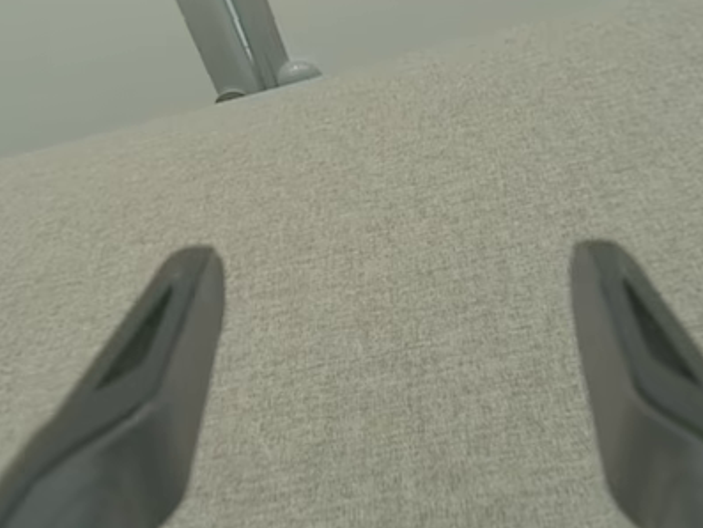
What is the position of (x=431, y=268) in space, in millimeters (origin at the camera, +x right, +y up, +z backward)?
(26, -1, -283)

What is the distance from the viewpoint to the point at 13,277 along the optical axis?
0.35m

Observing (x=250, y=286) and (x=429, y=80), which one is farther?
(x=429, y=80)

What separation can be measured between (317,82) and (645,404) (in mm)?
369

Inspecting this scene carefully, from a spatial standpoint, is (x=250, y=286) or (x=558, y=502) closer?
(x=558, y=502)

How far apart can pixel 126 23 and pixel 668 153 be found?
1.822ft

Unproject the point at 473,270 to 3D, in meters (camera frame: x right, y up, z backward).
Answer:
(0.039, -0.002, -0.278)

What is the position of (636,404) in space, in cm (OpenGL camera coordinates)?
(2.7, -1.3, -8.4)

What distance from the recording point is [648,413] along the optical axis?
0.271 ft

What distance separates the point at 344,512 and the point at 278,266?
106mm

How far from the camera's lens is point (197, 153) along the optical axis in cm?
40.0

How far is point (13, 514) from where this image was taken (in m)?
0.07

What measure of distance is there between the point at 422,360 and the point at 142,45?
0.57 m

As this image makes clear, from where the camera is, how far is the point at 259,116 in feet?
1.37

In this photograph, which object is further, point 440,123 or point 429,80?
point 429,80

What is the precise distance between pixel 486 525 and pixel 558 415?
0.116ft

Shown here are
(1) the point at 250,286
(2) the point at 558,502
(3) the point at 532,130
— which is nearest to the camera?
(2) the point at 558,502

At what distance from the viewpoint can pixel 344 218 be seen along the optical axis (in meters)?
0.32

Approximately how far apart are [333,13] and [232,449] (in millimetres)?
559

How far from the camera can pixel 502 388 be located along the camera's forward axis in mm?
239

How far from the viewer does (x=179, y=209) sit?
1.175ft

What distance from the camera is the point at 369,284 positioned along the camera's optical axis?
28.6 centimetres

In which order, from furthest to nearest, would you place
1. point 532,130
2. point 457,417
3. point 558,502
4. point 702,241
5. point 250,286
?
point 532,130 > point 250,286 > point 702,241 > point 457,417 > point 558,502
